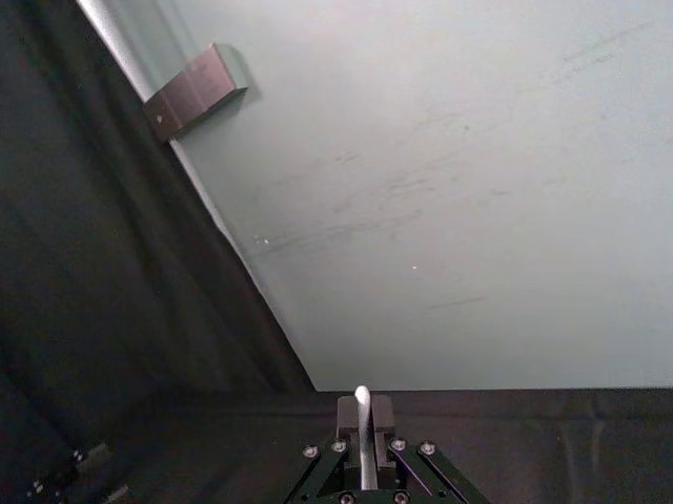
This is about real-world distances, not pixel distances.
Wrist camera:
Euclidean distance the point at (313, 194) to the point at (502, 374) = 20.4 in.
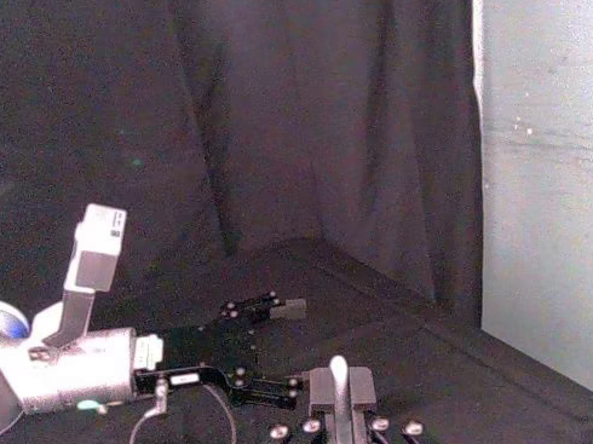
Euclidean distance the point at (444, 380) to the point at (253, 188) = 19.2 in.
